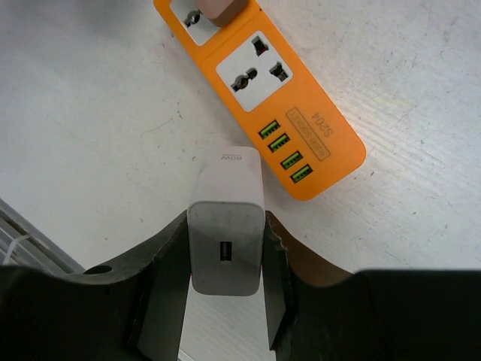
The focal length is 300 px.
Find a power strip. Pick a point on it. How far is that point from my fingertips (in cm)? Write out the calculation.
Where the fingertips would meet: pixel (228, 217), depth ≈ 14.9 cm
Power strip: pixel (289, 118), depth ≈ 16.3 cm
Ahead = object depth − fingertip depth = 16.3 − 14.9 = 1.4 cm
Right of the fingertips ≈ 3.3 cm
Down from the fingertips ≈ -5.3 cm
Straight-line distance = √(ahead² + right² + down²) = √(1.4² + 3.3² + (-5.3)²) = 6.4 cm
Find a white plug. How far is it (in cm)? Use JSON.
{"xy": [226, 212], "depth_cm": 11.7}
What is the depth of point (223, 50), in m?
0.17
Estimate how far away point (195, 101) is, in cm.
21.0
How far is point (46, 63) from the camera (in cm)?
24.1
